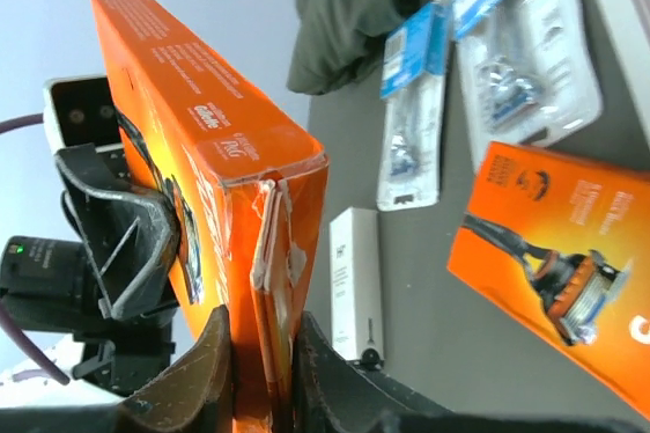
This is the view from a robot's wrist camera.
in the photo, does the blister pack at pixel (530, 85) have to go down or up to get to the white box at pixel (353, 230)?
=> down
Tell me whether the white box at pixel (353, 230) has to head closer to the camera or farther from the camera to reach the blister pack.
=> closer
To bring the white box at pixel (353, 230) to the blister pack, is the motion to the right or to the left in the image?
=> right
